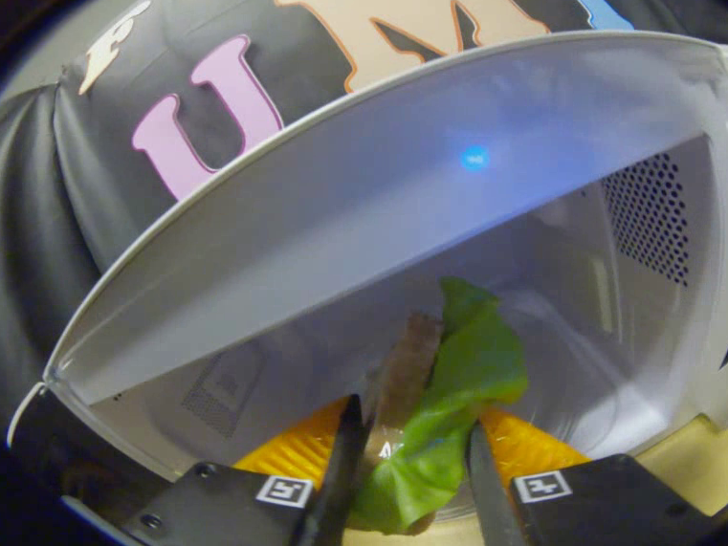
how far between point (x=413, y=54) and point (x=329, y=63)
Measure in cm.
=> Around 11.9 cm.
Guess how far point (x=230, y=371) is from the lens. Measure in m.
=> Roughly 0.244 m.
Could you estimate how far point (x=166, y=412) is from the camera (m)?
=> 0.154 m.
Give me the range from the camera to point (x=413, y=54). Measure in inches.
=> About 12.7 in from the camera.
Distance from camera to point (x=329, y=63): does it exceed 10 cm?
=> yes
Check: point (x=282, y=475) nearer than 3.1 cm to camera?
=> no
